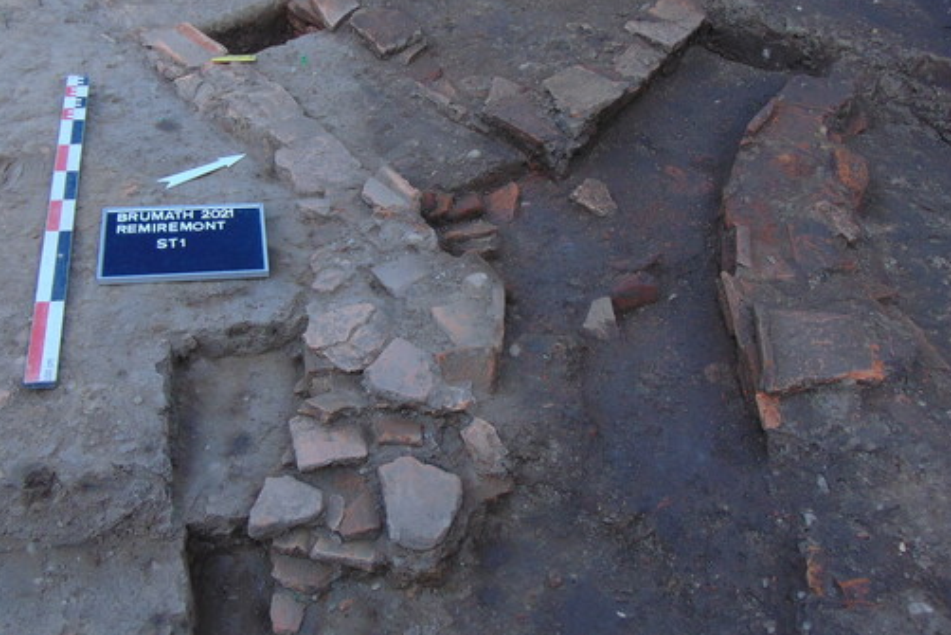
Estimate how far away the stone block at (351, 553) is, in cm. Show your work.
Opposite edges: (311, 546), (385, 563)
True size across the view ≈ 19.2 cm
Apparent size = √((385 − 311)² + (563 − 546)²) = 76 px
Focal length ≈ 930 px
Depth = focal length × true size ÷ apparent size = 930 × 19.2 ÷ 76 = 234.9 cm
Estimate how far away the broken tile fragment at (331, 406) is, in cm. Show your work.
Opposite edges: (298, 408), (363, 408)
True size across the view ≈ 17.8 cm
Apparent size = 363 − 298 = 65 px
Depth = focal length × true size ÷ apparent size = 930 × 17.8 ÷ 65 = 254.7 cm
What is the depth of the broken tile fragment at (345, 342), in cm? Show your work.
Opposite edges: (303, 337), (386, 337)
True size across the view ≈ 23.9 cm
Apparent size = 386 − 303 = 83 px
Depth = focal length × true size ÷ apparent size = 930 × 23.9 ÷ 83 = 267.8 cm
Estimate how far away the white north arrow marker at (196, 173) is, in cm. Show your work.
Opposite edges: (160, 185), (244, 155)
True size across the view ≈ 31.5 cm
Apparent size = √((244 − 160)² + (185 − 155)²) = 89 px
Depth = focal length × true size ÷ apparent size = 930 × 31.5 ÷ 89 = 329.2 cm
